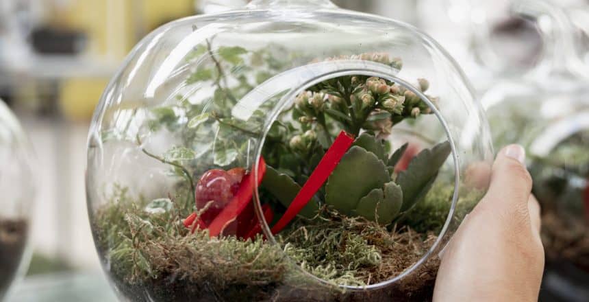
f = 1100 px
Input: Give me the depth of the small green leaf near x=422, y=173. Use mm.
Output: 607
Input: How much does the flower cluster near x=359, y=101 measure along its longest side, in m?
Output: 0.076
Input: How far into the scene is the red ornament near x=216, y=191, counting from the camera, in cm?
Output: 55.5
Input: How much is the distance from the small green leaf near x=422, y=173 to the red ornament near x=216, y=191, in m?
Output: 0.121
